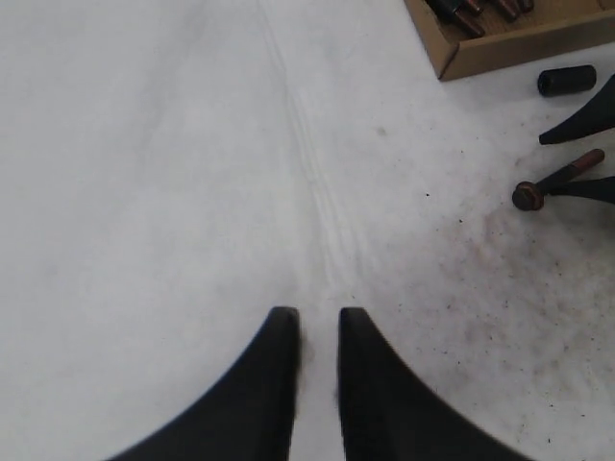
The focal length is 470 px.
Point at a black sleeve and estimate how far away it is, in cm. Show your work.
Location: (566, 79)
Endpoints: (565, 67), (568, 94)
Size in the image = sqrt((568 - 565)^2 + (94 - 67)^2) = 27 px
Actual size ≈ 1.9 cm
Depth = focal length * actual size / size in the image = 470 * 1.9 / 27 = 33.1 cm
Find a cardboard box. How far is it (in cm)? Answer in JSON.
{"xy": [519, 53], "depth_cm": 33.7}
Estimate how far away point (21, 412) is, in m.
0.263
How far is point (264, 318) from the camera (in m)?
0.284
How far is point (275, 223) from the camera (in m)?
0.304
